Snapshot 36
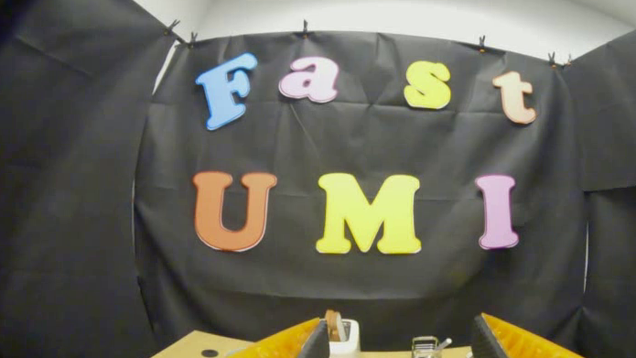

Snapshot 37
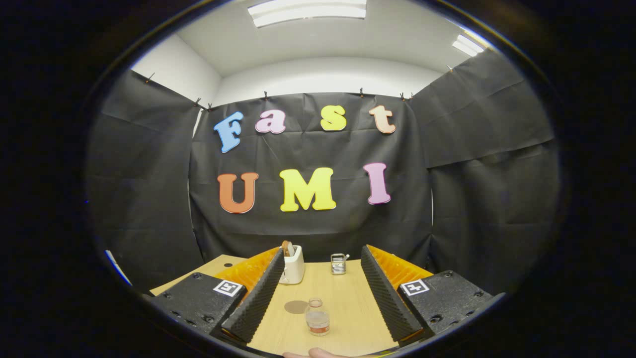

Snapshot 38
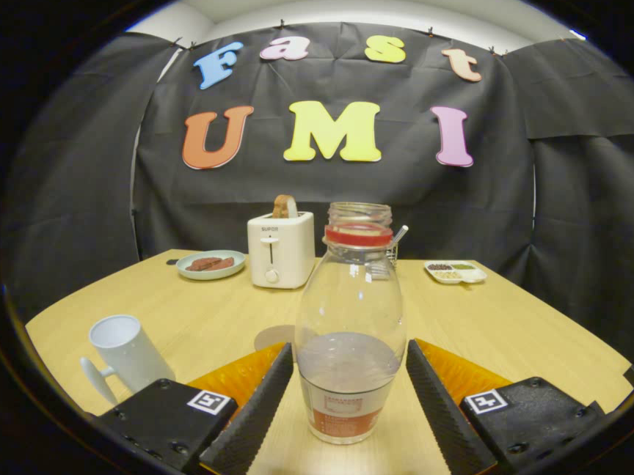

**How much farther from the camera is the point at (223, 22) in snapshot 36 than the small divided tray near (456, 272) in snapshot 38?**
986 mm

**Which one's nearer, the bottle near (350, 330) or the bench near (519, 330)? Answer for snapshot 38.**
the bottle

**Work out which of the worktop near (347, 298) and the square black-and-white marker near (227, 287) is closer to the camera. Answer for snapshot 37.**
the square black-and-white marker

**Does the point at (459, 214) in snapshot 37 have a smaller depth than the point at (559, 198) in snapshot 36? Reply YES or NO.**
YES

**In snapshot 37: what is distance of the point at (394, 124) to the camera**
about 1111 mm

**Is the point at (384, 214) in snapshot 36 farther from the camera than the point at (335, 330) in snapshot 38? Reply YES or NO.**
YES

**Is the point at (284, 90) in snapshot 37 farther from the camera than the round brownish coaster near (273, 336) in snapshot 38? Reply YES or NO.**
YES

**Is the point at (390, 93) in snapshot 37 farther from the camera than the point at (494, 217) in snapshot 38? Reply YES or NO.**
YES

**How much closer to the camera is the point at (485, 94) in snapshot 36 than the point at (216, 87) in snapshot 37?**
275 mm

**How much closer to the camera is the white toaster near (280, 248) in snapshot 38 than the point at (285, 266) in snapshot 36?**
501 mm

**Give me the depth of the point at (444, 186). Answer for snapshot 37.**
about 878 mm

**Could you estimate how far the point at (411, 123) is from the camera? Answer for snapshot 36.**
about 1067 mm

